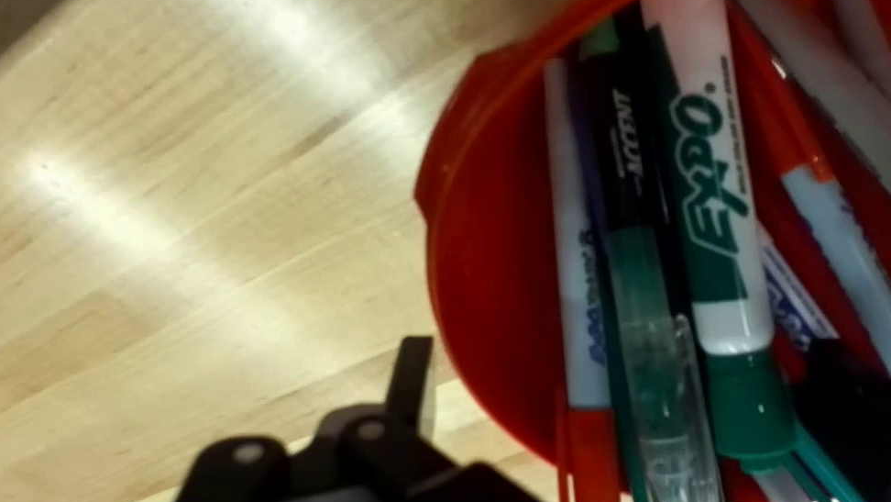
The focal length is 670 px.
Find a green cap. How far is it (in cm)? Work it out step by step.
Pixel: (753, 418)
Edges: (744, 355), (760, 469)
Apparent size = sqrt((760 - 744)**2 + (469 - 355)**2) = 115 px
Physical size ~ 2.5 cm
Depth = focal length * physical size / apparent size = 670 * 2.5 / 115 = 14.6 cm
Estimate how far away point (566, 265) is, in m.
0.15
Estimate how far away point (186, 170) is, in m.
0.21
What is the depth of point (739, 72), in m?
0.14
